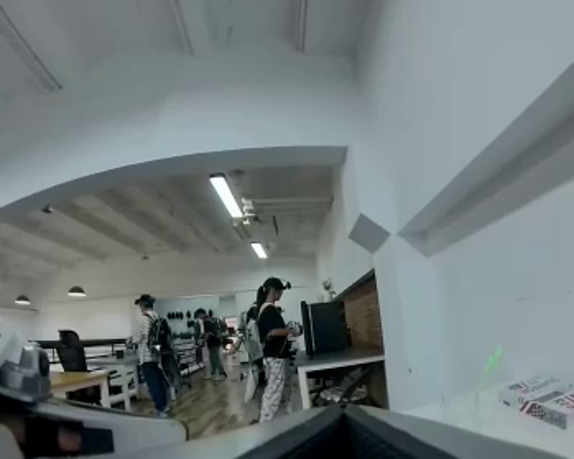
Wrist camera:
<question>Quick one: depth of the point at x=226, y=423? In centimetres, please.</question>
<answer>229.1 cm.</answer>
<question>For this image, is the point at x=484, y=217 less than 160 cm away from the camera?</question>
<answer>Yes.</answer>
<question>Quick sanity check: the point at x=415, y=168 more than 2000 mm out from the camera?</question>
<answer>No.</answer>
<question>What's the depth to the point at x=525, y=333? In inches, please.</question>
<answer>19.7 in.</answer>
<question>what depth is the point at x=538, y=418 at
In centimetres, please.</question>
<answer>25.8 cm.</answer>
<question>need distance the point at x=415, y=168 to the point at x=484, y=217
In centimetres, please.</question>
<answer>38.6 cm.</answer>
